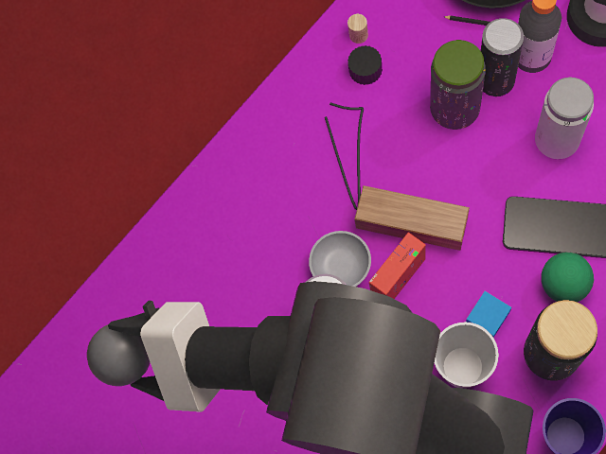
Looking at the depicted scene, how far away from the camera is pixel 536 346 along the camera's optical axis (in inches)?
46.40

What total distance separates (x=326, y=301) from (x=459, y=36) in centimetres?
74.6

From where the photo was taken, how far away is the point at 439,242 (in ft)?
4.392

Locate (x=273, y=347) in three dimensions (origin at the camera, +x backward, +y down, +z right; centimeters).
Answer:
(-89.1, 10.7, -2.6)

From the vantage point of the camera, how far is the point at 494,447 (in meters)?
1.026

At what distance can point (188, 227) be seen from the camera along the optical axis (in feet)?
4.607

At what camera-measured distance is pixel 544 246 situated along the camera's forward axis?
4.365 feet

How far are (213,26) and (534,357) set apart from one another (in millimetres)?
1312

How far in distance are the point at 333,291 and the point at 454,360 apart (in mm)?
480

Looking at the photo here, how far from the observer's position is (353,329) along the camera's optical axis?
2.583 feet

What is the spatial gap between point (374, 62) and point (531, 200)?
294 millimetres

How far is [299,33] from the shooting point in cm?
224.5

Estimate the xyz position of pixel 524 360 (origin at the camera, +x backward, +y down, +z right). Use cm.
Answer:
(-129.5, 17.4, 28.6)

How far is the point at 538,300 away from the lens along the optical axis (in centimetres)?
131.8

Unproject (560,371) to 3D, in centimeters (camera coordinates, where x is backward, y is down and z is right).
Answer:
(-121.1, 17.5, 31.2)

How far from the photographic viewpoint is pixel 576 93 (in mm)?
1253

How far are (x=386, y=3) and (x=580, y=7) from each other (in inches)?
10.96
